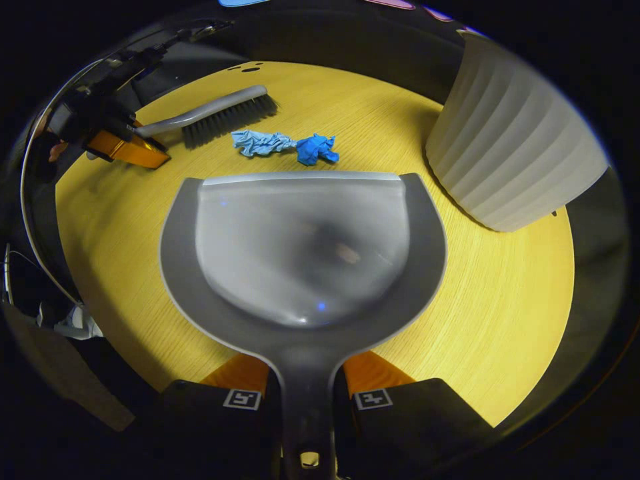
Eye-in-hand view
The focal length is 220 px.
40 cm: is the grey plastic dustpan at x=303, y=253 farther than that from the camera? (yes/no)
no
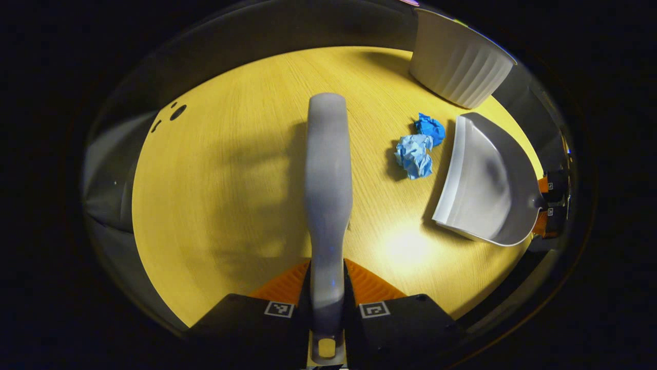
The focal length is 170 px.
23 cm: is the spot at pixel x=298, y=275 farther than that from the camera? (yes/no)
no
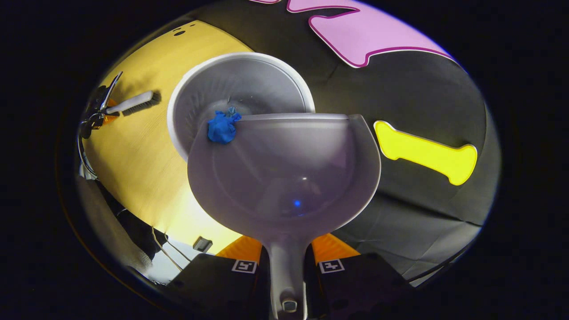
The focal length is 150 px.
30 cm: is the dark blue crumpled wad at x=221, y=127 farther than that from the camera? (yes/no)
no
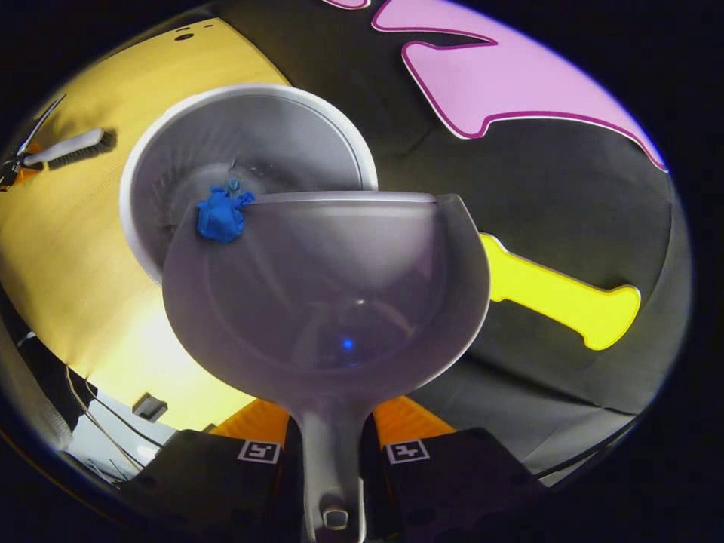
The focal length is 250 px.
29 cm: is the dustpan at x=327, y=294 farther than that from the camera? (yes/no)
no
